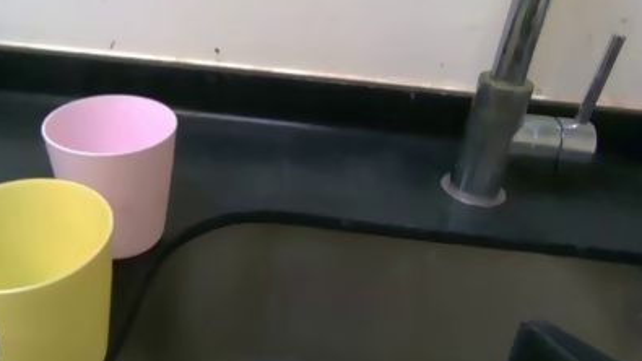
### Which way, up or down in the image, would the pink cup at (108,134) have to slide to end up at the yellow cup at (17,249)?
down

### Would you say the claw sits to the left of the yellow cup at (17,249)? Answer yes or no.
No.

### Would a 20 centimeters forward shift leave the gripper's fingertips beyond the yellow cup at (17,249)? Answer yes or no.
Yes.

